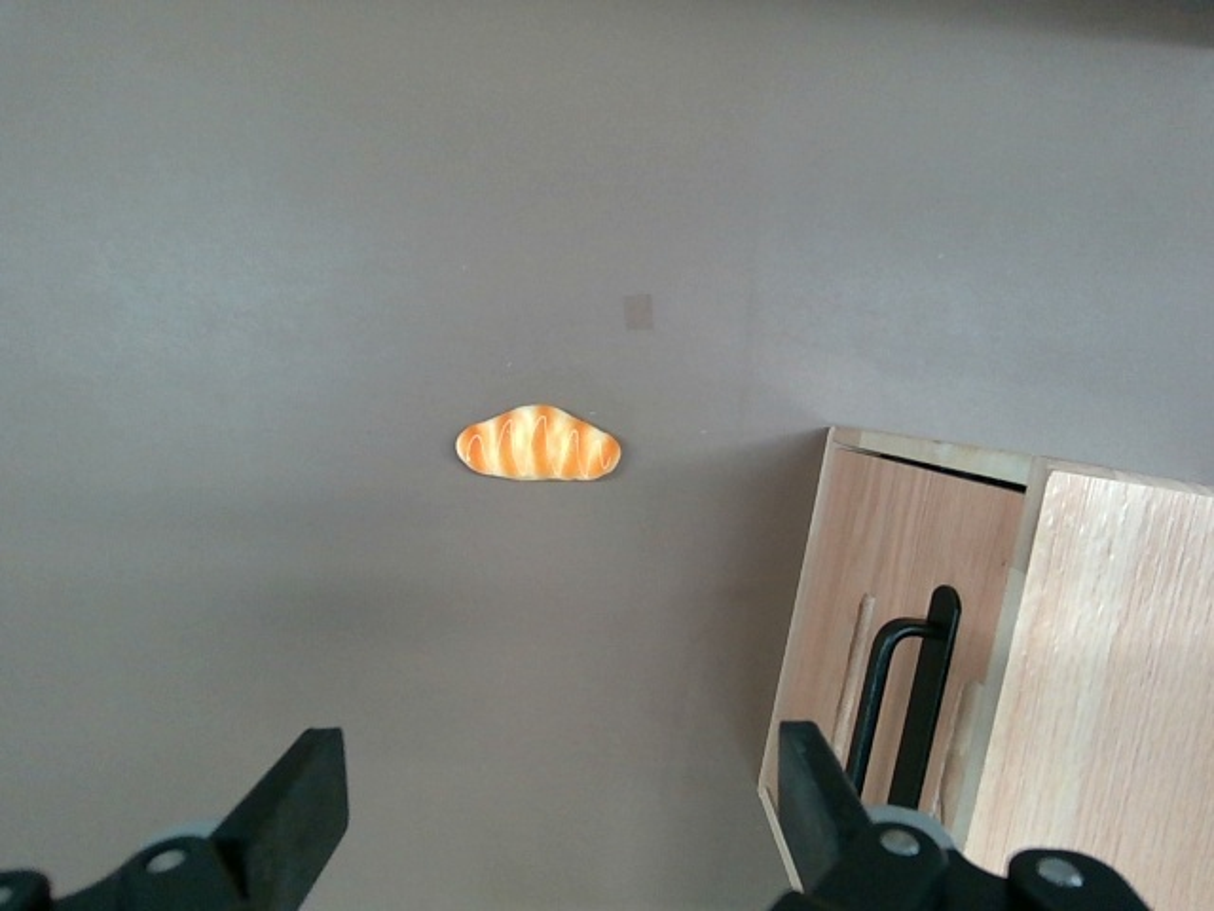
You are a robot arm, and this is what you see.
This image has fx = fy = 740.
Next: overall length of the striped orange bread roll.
0.135 meters.
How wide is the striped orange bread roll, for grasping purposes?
0.063 meters.
